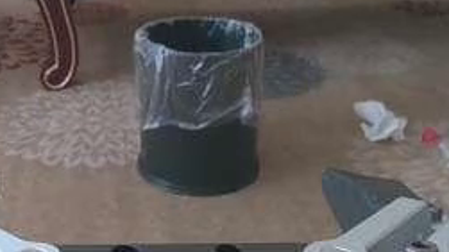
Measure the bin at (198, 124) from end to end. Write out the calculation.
True span ≈ 33.5 cm
Edge pixels: (198, 18), (198, 193)
Apparent span = 193 - 18 = 175 px
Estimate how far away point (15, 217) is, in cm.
117.3
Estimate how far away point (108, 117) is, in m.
1.555
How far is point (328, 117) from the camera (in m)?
1.530
